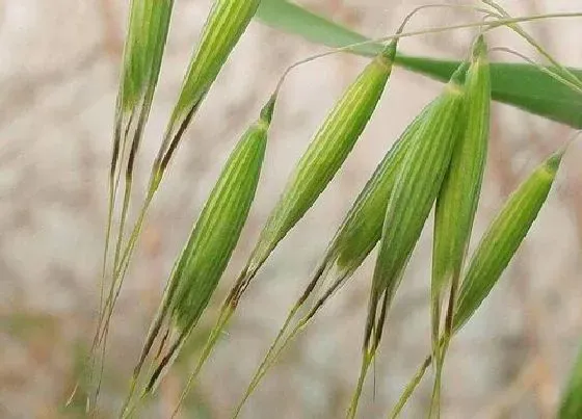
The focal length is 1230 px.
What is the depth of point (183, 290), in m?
0.107
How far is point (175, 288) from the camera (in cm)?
10.7
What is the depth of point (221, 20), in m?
0.103
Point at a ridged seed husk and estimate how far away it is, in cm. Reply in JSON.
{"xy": [415, 197], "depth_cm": 10.1}
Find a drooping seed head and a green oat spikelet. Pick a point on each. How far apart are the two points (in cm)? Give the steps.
Drooping seed head: pixel (461, 185), depth ~ 10.2 cm
Green oat spikelet: pixel (311, 179), depth ~ 10.6 cm
Difference across the image ~ 1.2 cm
Depth difference = 10.6 - 10.2 = 0.4 cm
Straight-line distance = sqrt(difference across the image**2 + depth difference**2) = sqrt(1.2**2 + 0.4**2) = 1.3 cm
